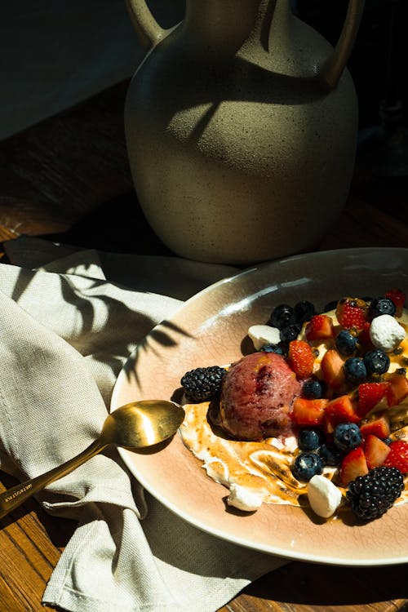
the blackberry located at (374, 492) size along longest axis ... 2.6 centimeters
estimated width of the blackberry located at (374, 492) ... 1.8 centimeters
width of the whipped cream located at (323, 496) in scene ... 1.4 centimeters
